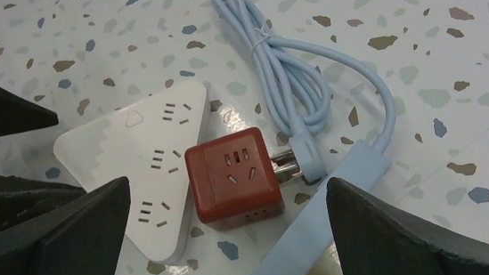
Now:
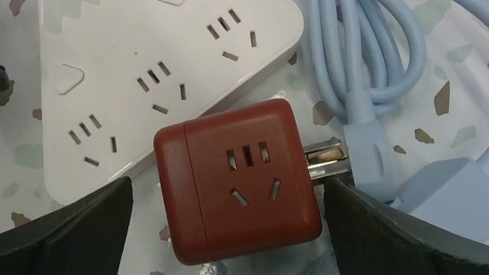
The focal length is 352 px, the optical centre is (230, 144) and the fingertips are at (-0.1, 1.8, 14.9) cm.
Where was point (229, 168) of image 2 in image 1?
[226, 164]
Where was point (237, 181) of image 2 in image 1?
[231, 171]
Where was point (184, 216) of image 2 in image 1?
[202, 193]
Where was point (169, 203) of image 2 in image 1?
[194, 188]
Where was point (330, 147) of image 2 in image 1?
[286, 154]
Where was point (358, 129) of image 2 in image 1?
[297, 137]
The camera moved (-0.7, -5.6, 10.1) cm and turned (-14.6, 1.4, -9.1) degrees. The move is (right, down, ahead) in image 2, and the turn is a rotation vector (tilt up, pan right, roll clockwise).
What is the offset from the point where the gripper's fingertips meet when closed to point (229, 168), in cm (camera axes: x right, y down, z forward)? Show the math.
Same point in image 1: (226, 164)
Lens distortion: small
Corrected for the turn = (226, 164) rotated by (14.6, -1.4, 9.1) degrees = (221, 72)
Parallax in y = 72 - 168 = -96 px
Pixels from centre = 72 - 144 = -72 px
Depth = (focal length * move down - pixels from centre * move ahead) / parallax = (352 * (-5.6) - (-72) * 10.1) / (-96) = (-1971.2 - (-727.2)) / (-96) = -1244 / (-96) = 13.0 cm
Right of the camera = (x - centre x) * depth / focal length = (229 - 230) * 13.0 / 352 = 0.0 cm
Down from the camera = (y - centre y) * depth / focal length = (168 - 144) * 13.0 / 352 = 0.9 cm
From the fingertips = (right, down, depth) - fingertips = (0.0, 0.9, 13.0) - (-0.1, 1.8, 14.9) = (0.1, -0.9, -1.9) cm
Between the fingers? no
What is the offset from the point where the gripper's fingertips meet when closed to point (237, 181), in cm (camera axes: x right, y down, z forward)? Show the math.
Same point in image 1: (231, 171)
Lens distortion: small
Corrected for the turn = (231, 171) rotated by (14.6, -1.4, 9.1) degrees = (225, 80)
Parallax in y = 80 - 181 = -101 px
Pixels from centre = 80 - 144 = -64 px
Depth = (focal length * move down - pixels from centre * move ahead) / parallax = (352 * (-5.6) - (-64) * 10.1) / (-101) = (-1971.2 - (-646.4)) / (-101) = -1324.8 / (-101) = 13.1 cm
Right of the camera = (x - centre x) * depth / focal length = (237 - 230) * 13.1 / 352 = 0.3 cm
Down from the camera = (y - centre y) * depth / focal length = (181 - 144) * 13.1 / 352 = 1.4 cm
From the fingertips = (right, down, depth) - fingertips = (0.3, 1.4, 13.1) - (-0.1, 1.8, 14.9) = (0.4, -0.4, -1.8) cm
Between the fingers? maybe
